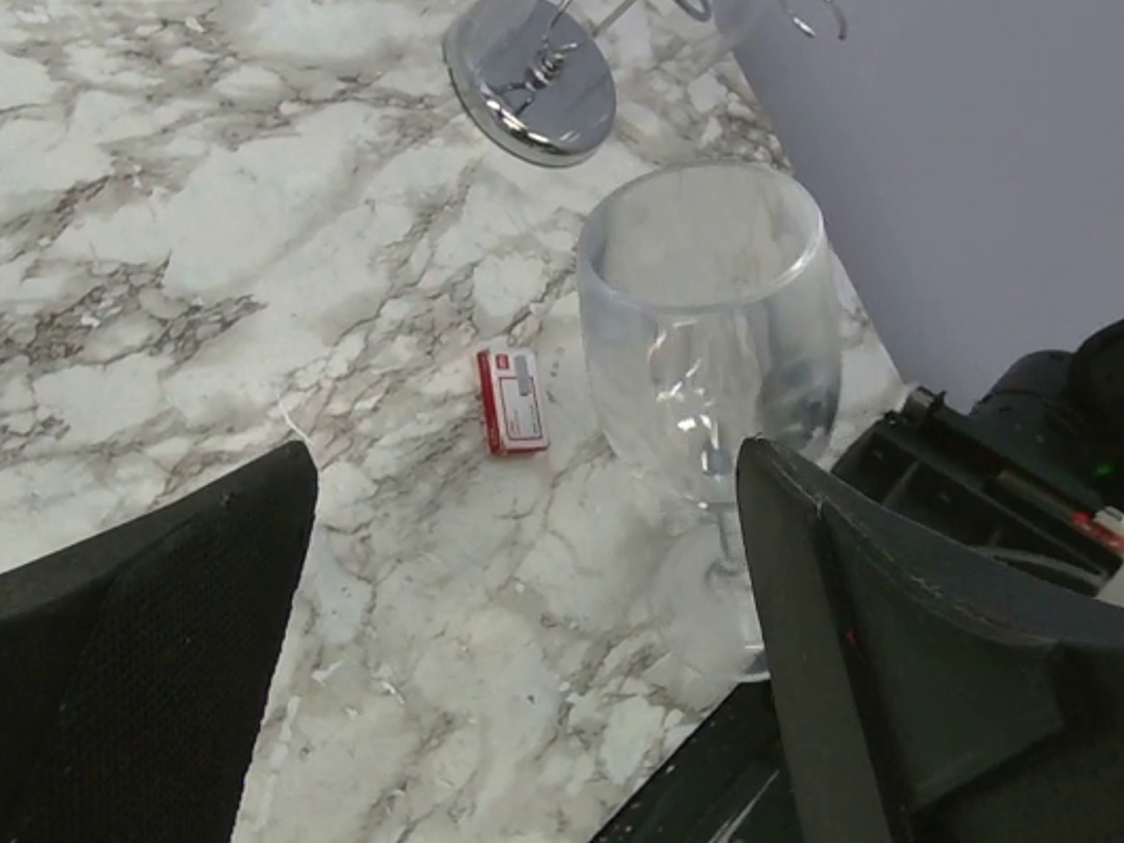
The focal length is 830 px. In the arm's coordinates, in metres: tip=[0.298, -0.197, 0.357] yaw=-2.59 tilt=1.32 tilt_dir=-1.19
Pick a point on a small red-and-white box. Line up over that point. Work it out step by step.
Small red-and-white box: pixel (513, 418)
Where the gripper would land: (169, 615)
Gap right in the image ≈ 0.184 m
Gap up in the image ≈ 0.130 m
Image right, in the arm's axes = (cos(yaw), sin(yaw)) = (cos(-2.59), sin(-2.59)) = (-0.852, -0.524)
Image up, in the arm's axes = (-sin(yaw), cos(yaw)) = (0.524, -0.852)
Move = gap right × image right + gap up × image up = 0.184 × (-0.852, -0.524) + 0.130 × (0.524, -0.852) = (-0.089, -0.207) m
Target = tip + move = (0.298, -0.197) + (-0.089, -0.207) = (0.209, -0.404) m
Length of the move = √((-0.089)² + (-0.207)²) = 0.225 m
Lined up before moving (within 0.02 m)? 0.225 ≥ 0.02, so no
